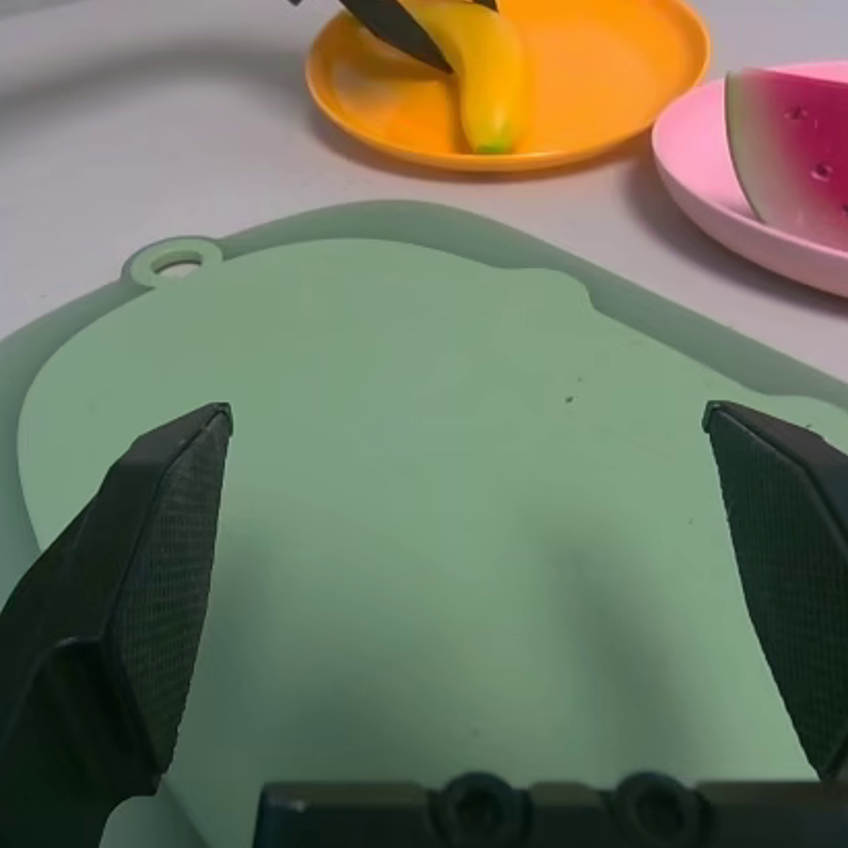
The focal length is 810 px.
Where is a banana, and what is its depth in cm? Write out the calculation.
Location: (479, 42)
Opposite edges: (454, 77), (522, 46)
Size in pixels = √((522 − 454)² + (77 − 46)²) = 75 px
Real size ≈ 3.8 cm
Distance from the camera = focal length × real size / size in pixels = 810 × 3.8 / 75 = 41.0 cm
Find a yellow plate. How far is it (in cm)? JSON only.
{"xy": [615, 44], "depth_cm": 45.4}
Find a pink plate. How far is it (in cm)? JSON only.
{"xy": [690, 141], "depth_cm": 34.7}
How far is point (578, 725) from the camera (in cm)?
16.8
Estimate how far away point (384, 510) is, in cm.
21.9
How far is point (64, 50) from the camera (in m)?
0.551
